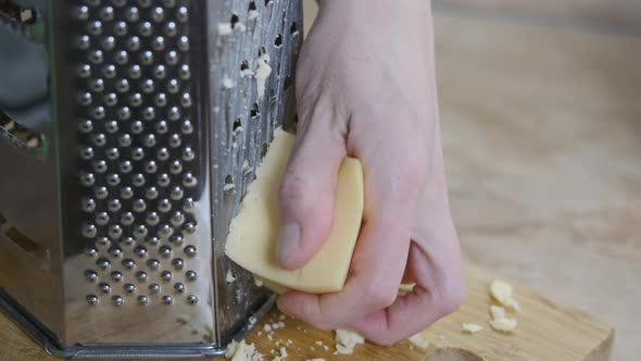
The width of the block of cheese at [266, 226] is 5.3 centimeters.
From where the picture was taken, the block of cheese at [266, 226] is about 53.8 centimeters away.
